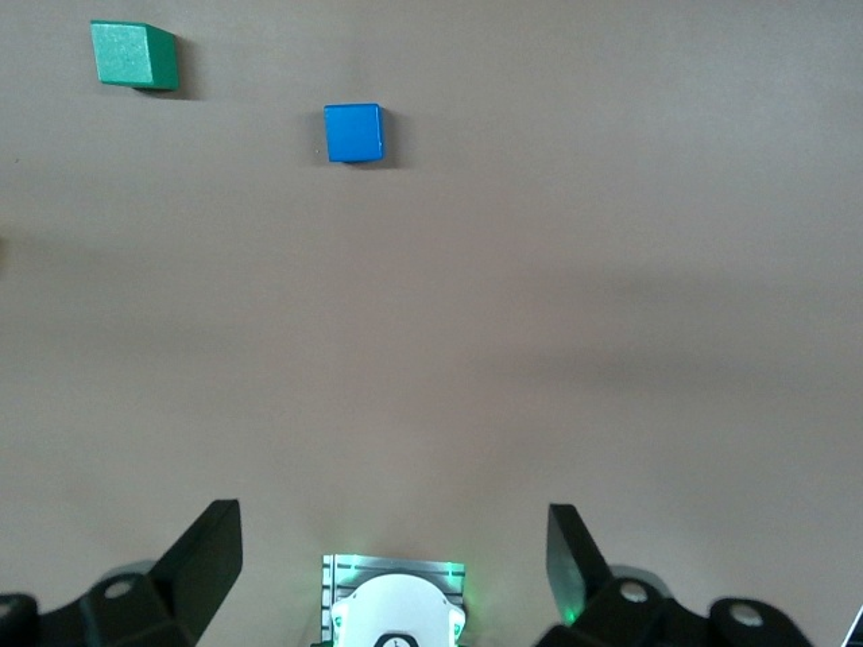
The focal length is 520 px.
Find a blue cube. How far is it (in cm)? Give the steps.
Position in the image: (355, 124)
Edges: (352, 105), (357, 162)
Size in the image = sqrt((357 - 352)^2 + (162 - 105)^2) = 57 px
Actual size ≈ 5.0 cm
Distance from the camera = focal length * actual size / size in the image = 520 * 5.0 / 57 = 45.6 cm
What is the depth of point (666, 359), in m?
0.61
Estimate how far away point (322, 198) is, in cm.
54.5
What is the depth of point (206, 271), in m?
0.57
